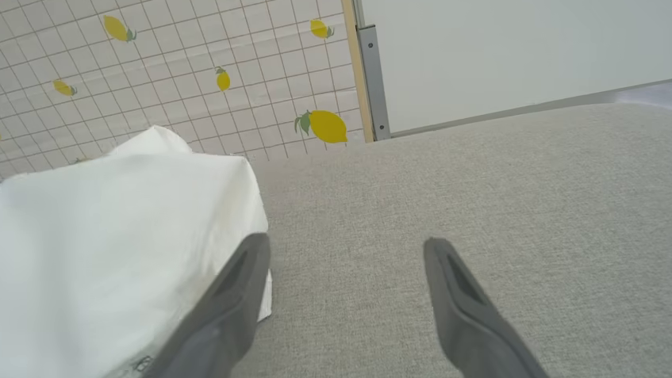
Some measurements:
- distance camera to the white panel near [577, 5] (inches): 36
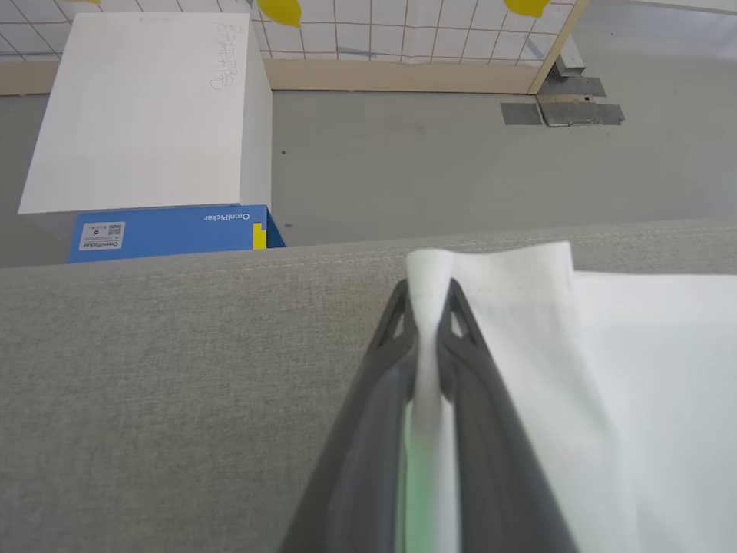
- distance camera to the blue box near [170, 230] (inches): 16
